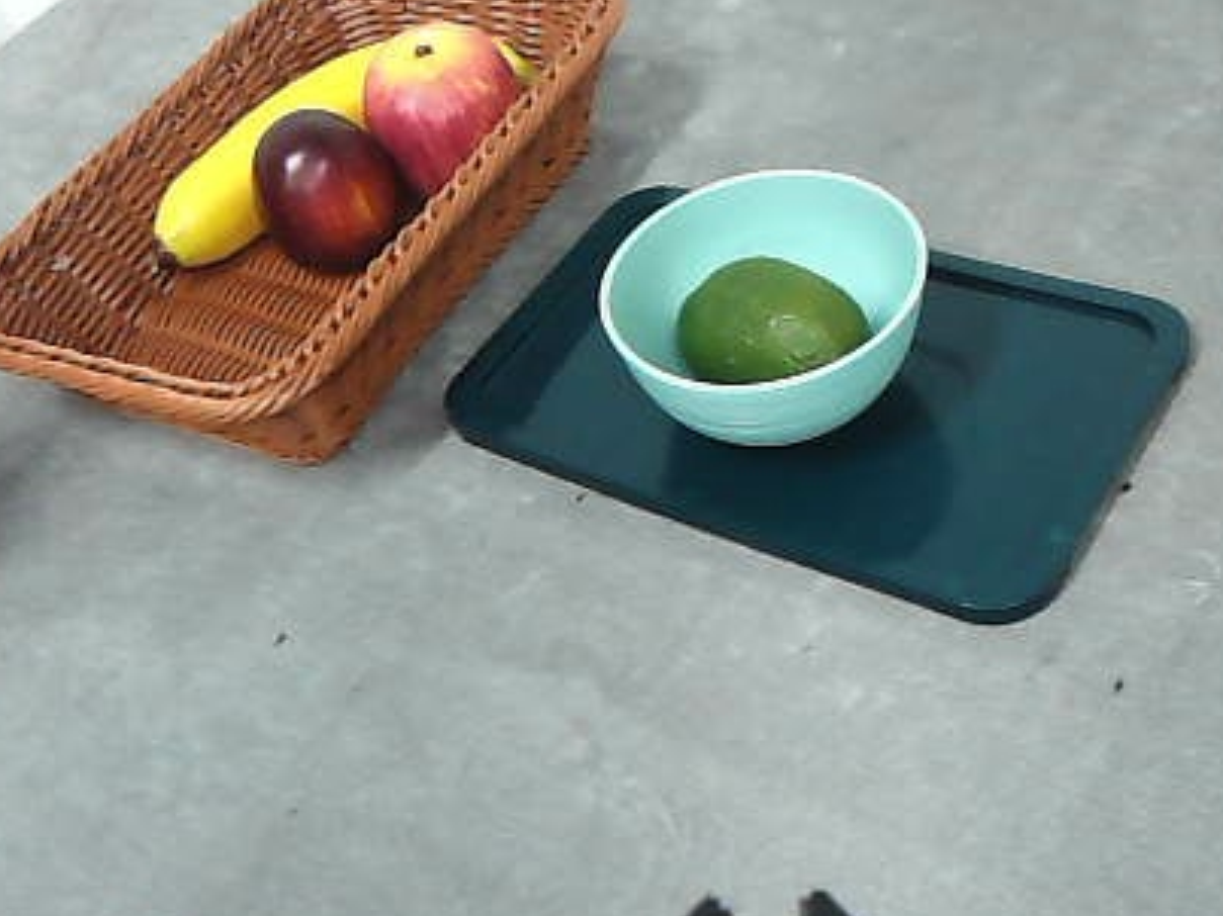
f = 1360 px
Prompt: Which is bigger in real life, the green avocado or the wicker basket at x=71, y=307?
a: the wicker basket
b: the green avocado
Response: a

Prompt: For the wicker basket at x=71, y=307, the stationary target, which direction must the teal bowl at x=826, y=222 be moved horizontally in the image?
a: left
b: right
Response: a

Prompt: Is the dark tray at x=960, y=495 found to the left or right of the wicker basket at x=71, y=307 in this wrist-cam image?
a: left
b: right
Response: b

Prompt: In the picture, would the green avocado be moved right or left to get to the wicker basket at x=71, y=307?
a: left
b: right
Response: a

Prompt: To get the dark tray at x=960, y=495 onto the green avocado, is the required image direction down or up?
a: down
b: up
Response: b

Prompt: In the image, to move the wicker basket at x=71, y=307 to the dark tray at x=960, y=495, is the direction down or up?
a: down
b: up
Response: a

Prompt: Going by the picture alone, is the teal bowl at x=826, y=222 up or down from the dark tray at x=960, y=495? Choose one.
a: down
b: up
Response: b

